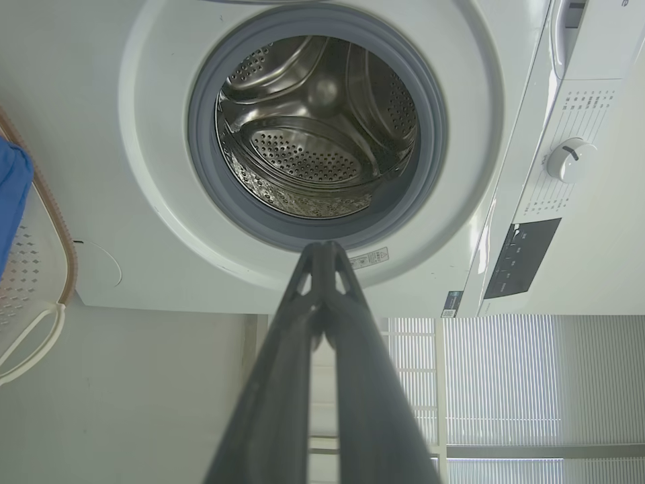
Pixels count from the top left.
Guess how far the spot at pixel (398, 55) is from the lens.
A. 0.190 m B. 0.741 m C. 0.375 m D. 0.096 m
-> C
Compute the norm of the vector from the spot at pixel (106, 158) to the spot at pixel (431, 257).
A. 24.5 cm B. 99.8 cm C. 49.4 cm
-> C
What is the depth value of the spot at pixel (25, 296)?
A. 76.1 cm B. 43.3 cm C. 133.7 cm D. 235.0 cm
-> B
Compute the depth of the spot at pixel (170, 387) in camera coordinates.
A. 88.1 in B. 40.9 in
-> B
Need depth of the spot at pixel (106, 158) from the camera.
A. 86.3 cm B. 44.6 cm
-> B
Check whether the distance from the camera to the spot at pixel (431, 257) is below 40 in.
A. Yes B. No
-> A
